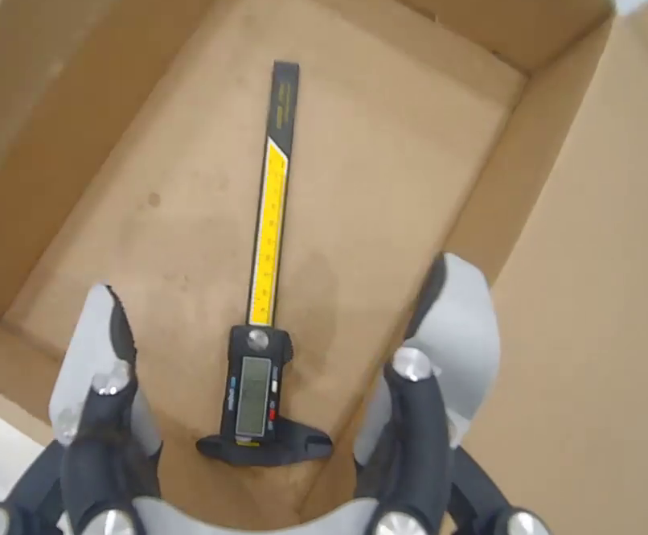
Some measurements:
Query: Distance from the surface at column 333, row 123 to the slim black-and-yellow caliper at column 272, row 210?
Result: 0.069 m.
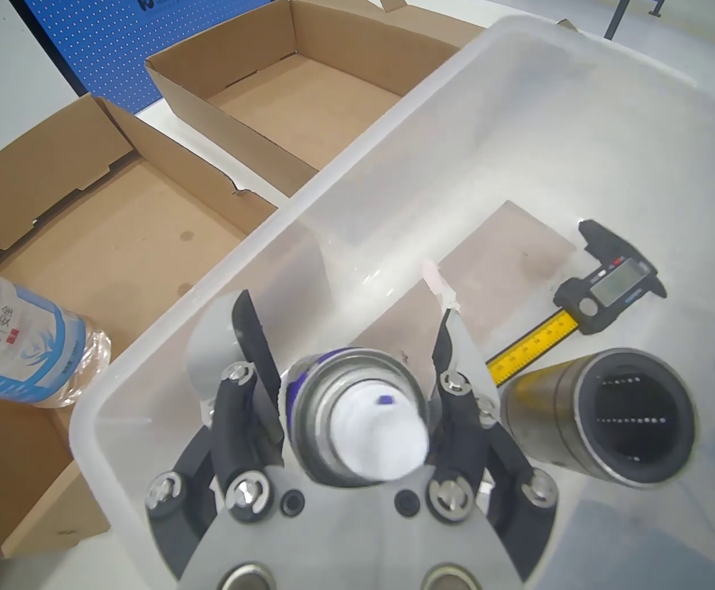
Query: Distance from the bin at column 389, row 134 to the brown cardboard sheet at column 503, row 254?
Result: 0.139 m.
